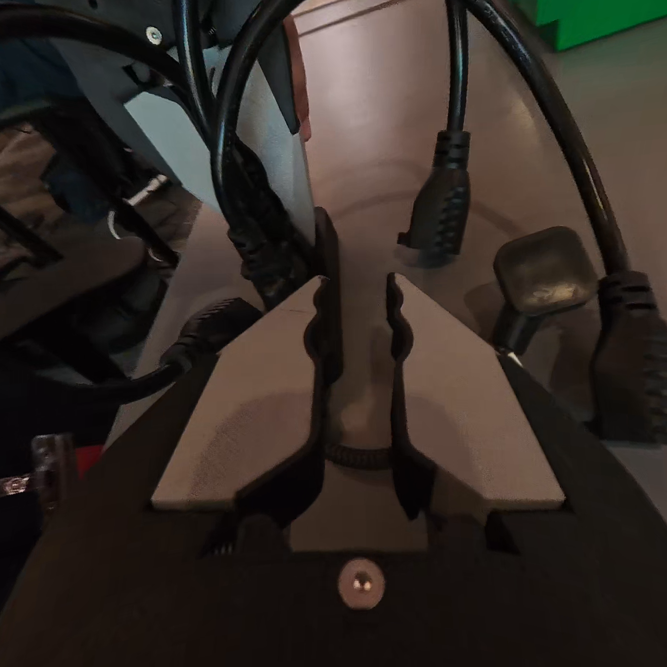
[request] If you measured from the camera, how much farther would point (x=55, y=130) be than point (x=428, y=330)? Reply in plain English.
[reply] Point (x=55, y=130) is farther from the camera than point (x=428, y=330) by 575 millimeters.
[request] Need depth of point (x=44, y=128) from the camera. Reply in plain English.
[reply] The camera's distance to point (x=44, y=128) comes out to 645 millimeters.
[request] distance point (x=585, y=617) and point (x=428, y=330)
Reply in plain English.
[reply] Taking depth into account, point (x=585, y=617) and point (x=428, y=330) are 65 millimeters apart.
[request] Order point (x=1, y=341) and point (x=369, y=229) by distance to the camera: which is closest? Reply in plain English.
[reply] Between point (x=1, y=341) and point (x=369, y=229), the one more in the foreground is point (x=369, y=229).
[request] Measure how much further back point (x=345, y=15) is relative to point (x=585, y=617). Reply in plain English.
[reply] Taking point (x=585, y=617) as the reference, point (x=345, y=15) is farther away by 442 millimeters.
